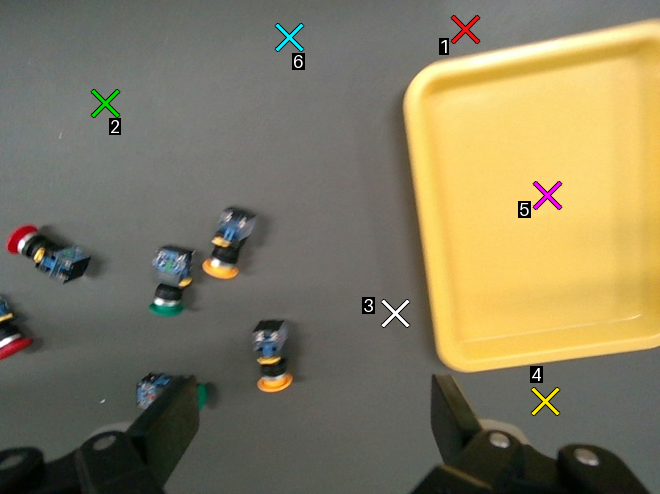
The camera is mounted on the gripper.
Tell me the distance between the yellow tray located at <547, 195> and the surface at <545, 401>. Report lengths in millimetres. 255
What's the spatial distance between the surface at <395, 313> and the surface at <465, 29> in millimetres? 313
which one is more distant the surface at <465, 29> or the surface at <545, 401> surface at <545, 401>
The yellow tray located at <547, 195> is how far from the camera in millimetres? 428
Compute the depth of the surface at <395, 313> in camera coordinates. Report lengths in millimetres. 473
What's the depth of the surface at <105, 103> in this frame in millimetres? 439
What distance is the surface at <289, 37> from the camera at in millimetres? 411
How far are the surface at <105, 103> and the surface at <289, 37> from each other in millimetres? 217
